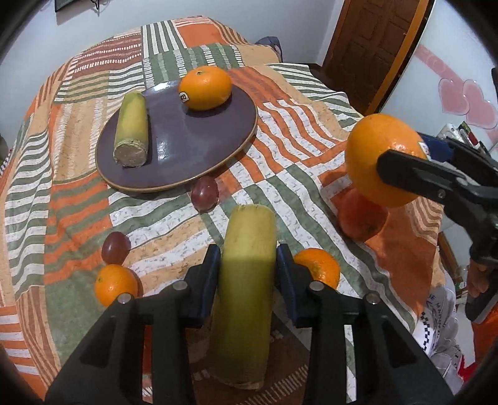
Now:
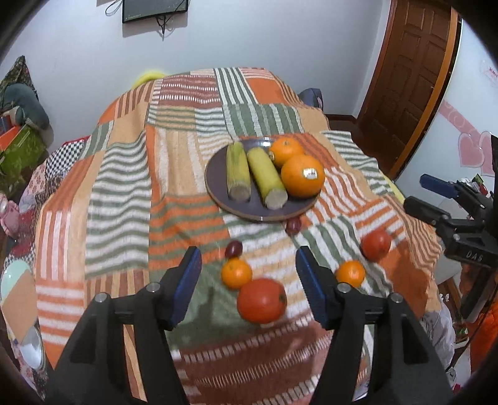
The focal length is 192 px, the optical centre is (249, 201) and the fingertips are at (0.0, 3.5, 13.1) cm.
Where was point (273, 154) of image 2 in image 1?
[186, 93]
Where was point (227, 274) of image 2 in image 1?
[96, 289]
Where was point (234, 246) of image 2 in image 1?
[112, 242]
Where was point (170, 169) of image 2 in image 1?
[63, 148]
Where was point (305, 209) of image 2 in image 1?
[226, 160]
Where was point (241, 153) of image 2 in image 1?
[131, 101]
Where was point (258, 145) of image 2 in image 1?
[168, 87]
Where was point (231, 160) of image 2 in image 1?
[120, 113]
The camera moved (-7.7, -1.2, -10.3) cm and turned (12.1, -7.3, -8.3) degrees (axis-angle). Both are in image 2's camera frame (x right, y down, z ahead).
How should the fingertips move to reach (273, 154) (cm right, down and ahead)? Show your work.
Same point in image 1: (186, 93)
Lens distortion: too large to triangulate
Depth ≈ 31.5 cm
Right of the camera ≈ 4.0 cm
Down from the camera ≈ -7.9 cm
Offset = (right, down, depth) - fingertips = (4.0, -7.9, 31.5) - (0.0, 3.5, 13.1) = (4.0, -11.4, 18.4) cm
Would closing now pinch that exact spot? no
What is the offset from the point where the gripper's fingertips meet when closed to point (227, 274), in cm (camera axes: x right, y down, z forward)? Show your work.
Same point in image 1: (96, 289)
Lens distortion: too large to triangulate
Depth ≈ 19.1 cm
Right of the camera ≈ -2.4 cm
Down from the camera ≈ 7.7 cm
Offset = (right, down, depth) - fingertips = (-2.4, 7.7, 19.1) - (0.0, 3.5, 13.1) = (-2.4, 4.2, 6.0) cm
Would closing now pinch that exact spot? no
